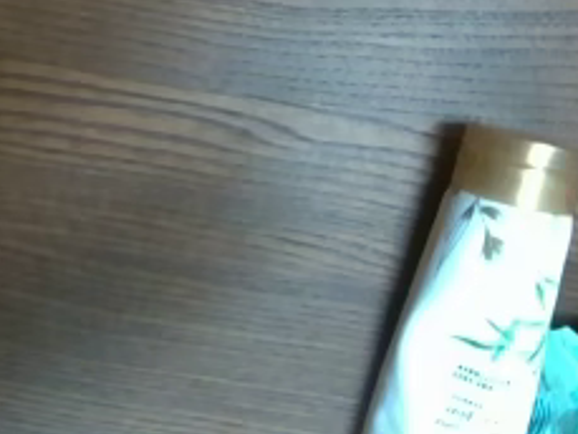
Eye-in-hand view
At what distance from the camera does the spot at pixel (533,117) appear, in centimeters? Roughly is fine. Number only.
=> 35
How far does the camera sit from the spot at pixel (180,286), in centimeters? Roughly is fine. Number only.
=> 35
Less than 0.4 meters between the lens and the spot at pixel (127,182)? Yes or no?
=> yes
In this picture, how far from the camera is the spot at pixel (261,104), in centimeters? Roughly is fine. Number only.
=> 34
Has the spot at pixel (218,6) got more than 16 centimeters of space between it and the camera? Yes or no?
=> yes
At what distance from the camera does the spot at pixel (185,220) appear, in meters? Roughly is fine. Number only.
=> 0.34
